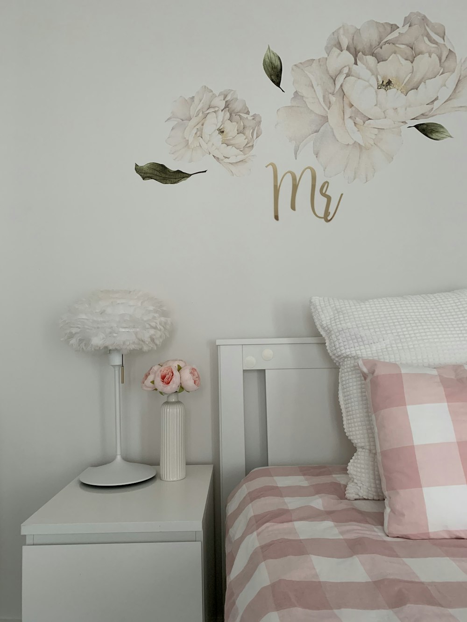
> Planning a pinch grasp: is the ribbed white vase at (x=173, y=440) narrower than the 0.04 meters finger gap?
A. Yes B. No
B
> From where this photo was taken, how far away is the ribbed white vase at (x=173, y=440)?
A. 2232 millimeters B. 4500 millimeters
A
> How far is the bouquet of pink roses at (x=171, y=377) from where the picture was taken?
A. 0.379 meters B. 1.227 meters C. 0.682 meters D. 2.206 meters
D
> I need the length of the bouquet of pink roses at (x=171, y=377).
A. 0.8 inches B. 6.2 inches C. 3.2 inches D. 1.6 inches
B
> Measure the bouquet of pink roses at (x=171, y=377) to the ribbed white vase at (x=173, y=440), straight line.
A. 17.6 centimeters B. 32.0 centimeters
A
